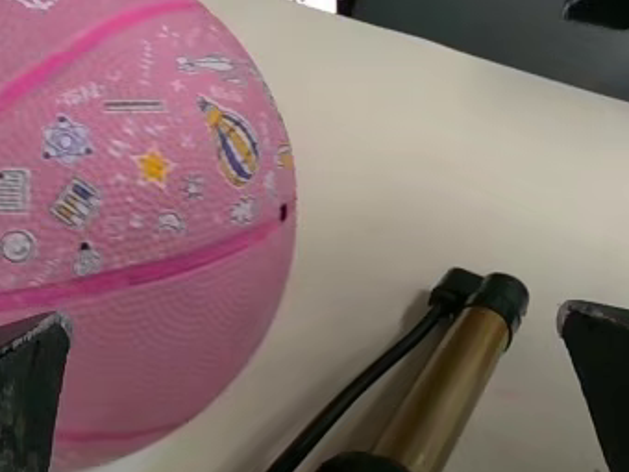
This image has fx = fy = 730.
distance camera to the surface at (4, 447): 73 mm
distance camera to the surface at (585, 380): 102 mm
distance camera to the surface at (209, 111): 183 mm
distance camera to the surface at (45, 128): 156 mm
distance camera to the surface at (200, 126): 179 mm
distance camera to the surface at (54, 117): 157 mm
